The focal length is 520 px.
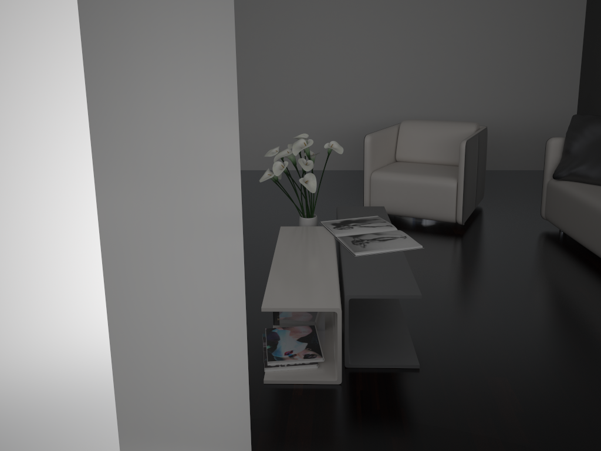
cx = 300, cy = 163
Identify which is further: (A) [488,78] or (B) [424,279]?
(A) [488,78]

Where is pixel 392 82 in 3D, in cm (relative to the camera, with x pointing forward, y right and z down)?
(563, 100, -88)

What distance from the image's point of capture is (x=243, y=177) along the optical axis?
5.56 m

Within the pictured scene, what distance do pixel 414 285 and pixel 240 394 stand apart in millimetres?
2000

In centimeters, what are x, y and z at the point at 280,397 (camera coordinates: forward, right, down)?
(190, -7, 86)

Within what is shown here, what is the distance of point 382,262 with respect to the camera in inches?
92.0

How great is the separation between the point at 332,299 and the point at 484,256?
1611mm

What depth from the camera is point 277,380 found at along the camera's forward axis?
1976 millimetres

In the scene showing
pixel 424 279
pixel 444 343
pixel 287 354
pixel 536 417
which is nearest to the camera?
pixel 536 417

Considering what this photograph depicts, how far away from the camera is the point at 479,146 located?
398 cm

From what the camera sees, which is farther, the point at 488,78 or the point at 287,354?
the point at 488,78

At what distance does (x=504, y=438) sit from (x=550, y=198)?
7.59ft

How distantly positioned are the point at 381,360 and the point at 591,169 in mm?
2204

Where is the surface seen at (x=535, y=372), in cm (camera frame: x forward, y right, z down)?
(203, 92, 82)

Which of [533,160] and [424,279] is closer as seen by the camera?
[424,279]

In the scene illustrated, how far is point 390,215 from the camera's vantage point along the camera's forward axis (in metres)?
4.12

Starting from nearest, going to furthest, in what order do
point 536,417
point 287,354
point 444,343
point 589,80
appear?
point 536,417, point 287,354, point 444,343, point 589,80

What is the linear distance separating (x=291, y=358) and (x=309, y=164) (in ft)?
3.61

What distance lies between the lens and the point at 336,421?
1.77 m

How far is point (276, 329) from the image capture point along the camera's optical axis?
2.28m

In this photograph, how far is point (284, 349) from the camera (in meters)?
2.13

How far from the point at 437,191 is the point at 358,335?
168cm

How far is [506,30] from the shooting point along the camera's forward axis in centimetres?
544
